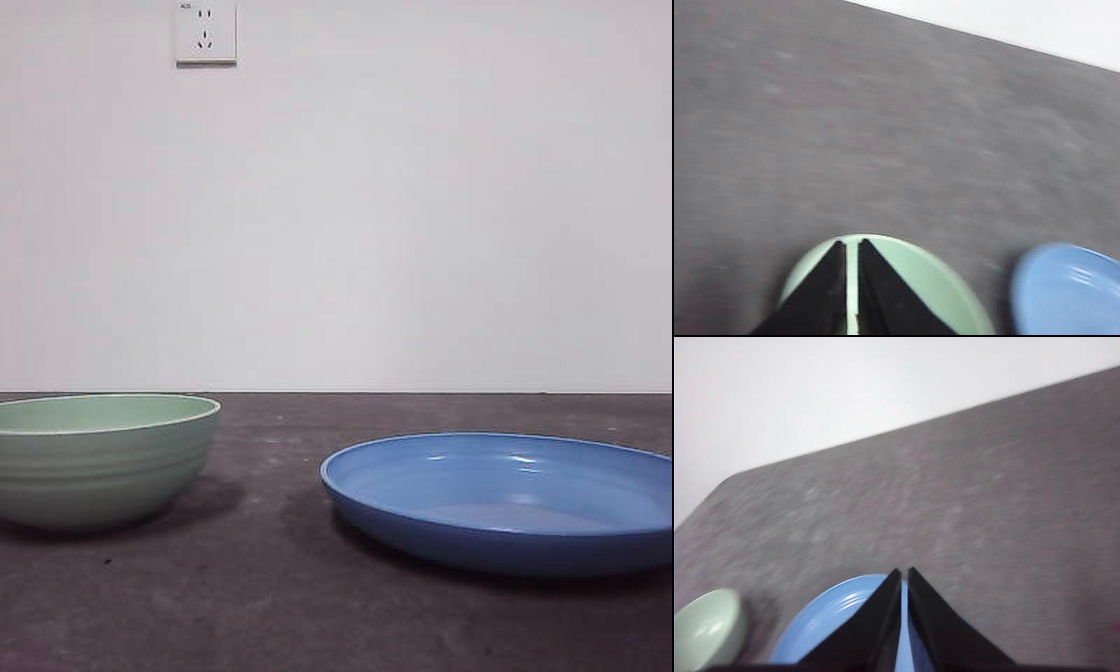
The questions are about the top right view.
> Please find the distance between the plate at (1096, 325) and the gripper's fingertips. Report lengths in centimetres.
roughly 39.2 centimetres
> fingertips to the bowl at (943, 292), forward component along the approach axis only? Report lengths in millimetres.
roughly 176 millimetres
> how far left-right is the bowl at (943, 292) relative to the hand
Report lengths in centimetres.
6.2 centimetres right
